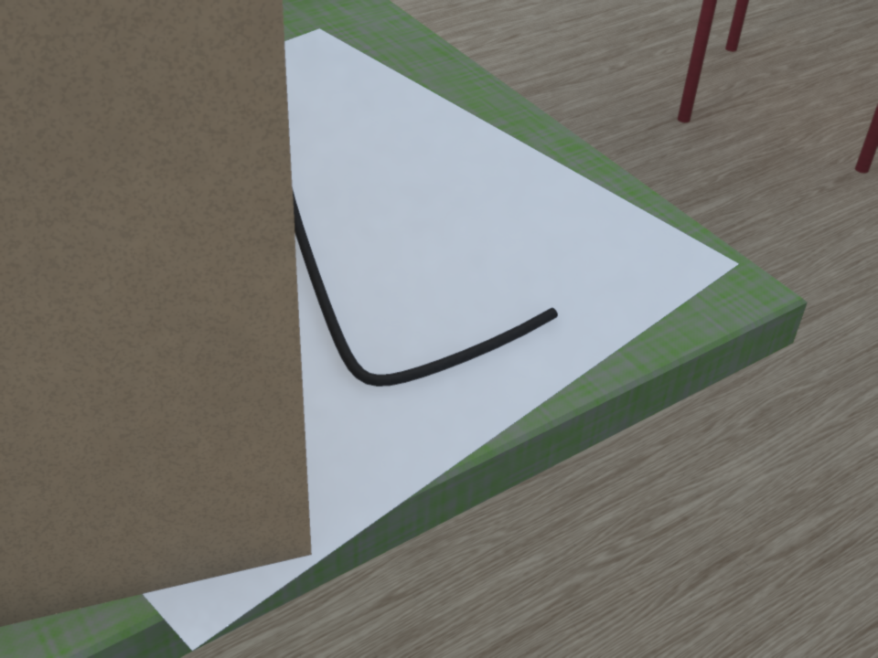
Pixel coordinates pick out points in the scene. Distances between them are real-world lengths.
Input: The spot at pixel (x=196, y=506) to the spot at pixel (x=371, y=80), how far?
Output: 35.7 centimetres
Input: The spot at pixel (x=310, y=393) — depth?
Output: 44.7 centimetres
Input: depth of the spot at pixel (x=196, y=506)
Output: 35.1 centimetres
